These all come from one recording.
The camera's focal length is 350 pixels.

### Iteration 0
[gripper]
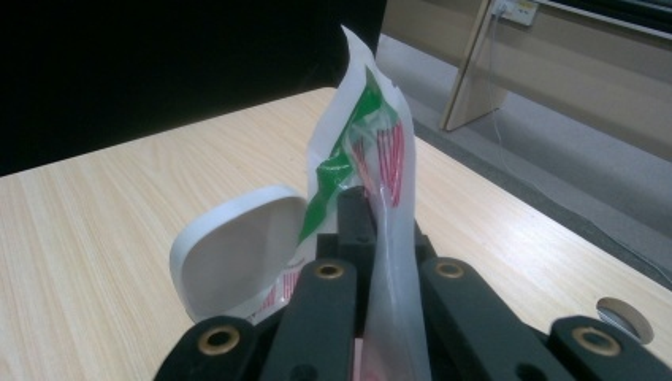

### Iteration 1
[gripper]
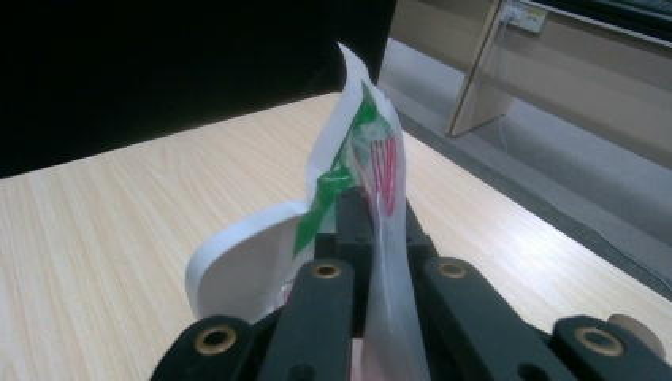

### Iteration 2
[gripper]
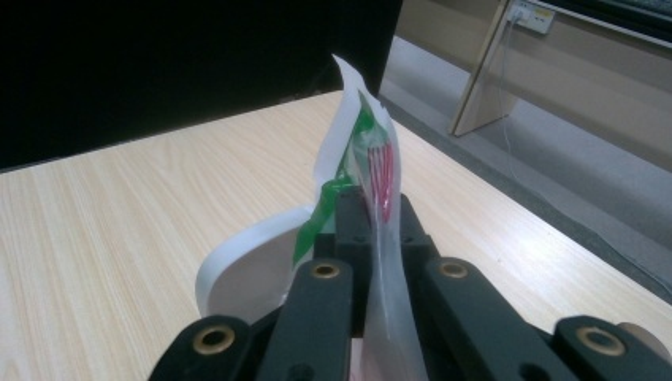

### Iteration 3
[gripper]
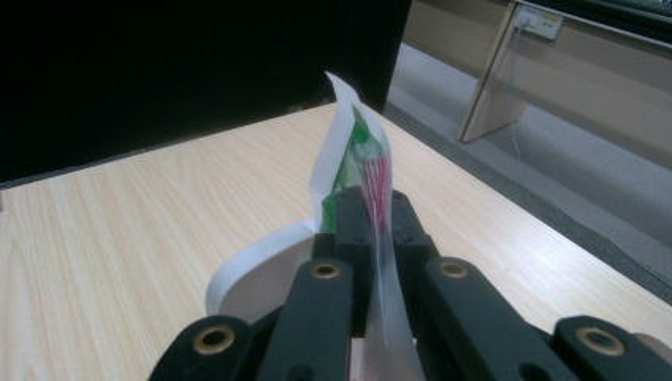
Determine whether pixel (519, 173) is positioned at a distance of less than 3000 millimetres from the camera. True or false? true
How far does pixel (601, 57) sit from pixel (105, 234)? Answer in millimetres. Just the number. 1615
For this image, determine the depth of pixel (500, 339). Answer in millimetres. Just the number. 53
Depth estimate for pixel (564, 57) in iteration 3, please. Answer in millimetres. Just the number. 1348
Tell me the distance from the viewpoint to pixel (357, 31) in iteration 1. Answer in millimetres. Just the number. 1136
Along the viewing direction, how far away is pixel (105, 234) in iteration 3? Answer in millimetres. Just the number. 358
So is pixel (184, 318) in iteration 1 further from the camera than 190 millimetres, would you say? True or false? true
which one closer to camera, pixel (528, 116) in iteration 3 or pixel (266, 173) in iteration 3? pixel (266, 173) in iteration 3
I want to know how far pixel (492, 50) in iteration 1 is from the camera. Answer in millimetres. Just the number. 1533
